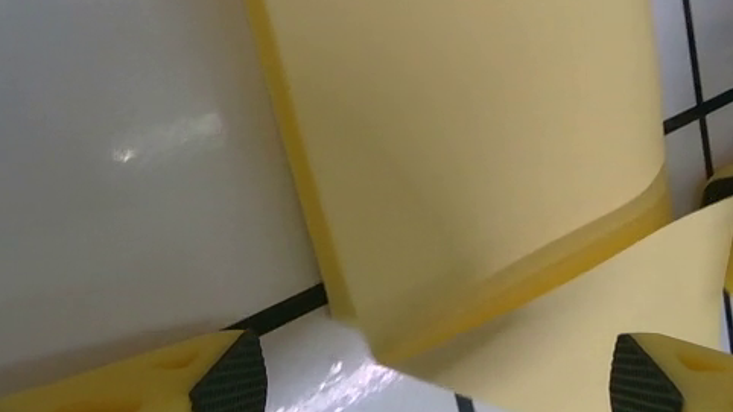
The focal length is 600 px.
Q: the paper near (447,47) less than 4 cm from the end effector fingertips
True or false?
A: False.
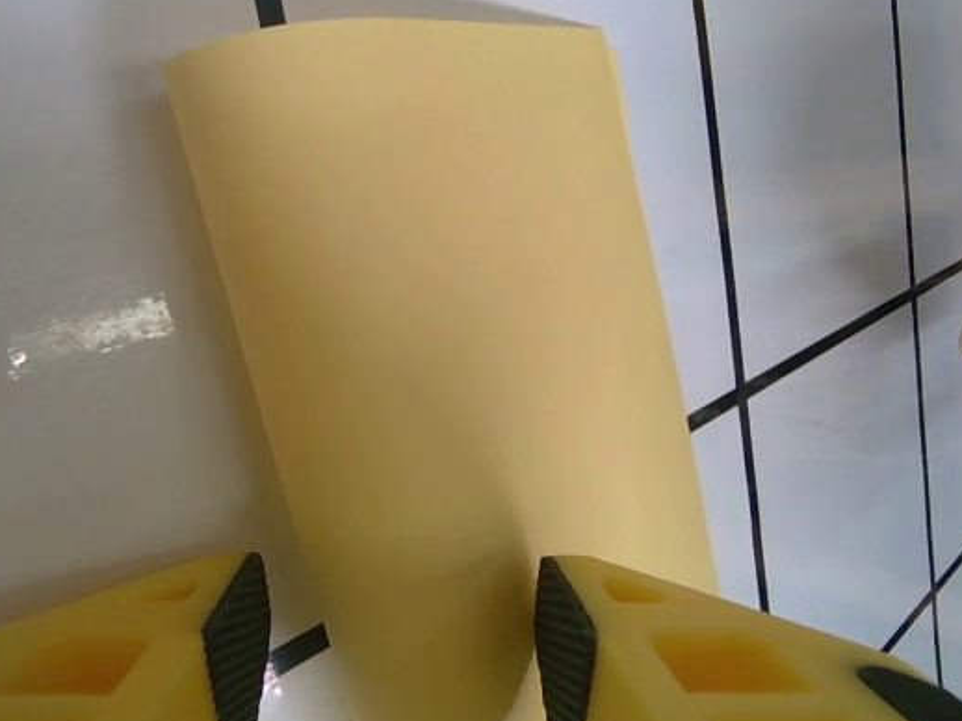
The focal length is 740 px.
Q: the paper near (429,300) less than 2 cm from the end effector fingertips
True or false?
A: False.
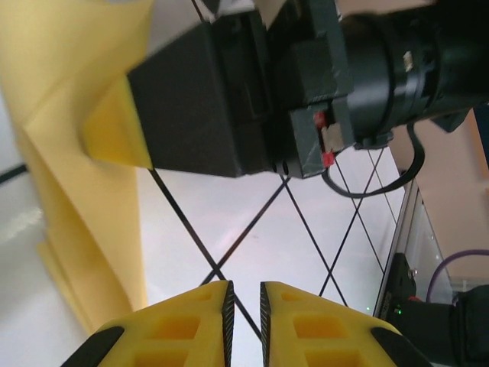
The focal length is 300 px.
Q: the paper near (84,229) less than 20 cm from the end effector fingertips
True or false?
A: True.
